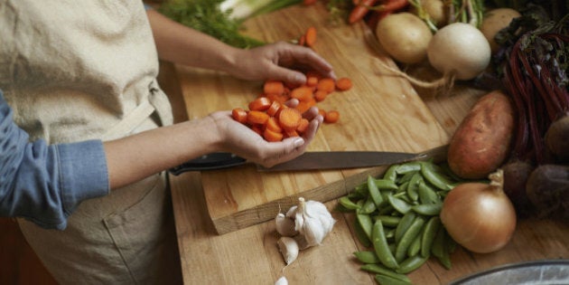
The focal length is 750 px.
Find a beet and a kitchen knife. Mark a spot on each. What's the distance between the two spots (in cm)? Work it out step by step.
Beet: at (517, 186), depth ≈ 84.2 cm
Kitchen knife: at (313, 161), depth ≈ 93.2 cm
Offset across the image ≈ 22.8 cm
Depth offset = 93.2 - 84.2 = 9.0 cm
Total distance = √(offset across the image² + depth offset²) = √(22.8² + 9.0²) = 24.5 cm
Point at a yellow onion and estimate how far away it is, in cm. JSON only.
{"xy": [480, 215], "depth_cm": 80.1}
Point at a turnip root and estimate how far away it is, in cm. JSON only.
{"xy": [459, 51], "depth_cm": 99.0}
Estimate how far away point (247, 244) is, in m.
0.895
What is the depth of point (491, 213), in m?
0.803
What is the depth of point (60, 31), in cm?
82.4
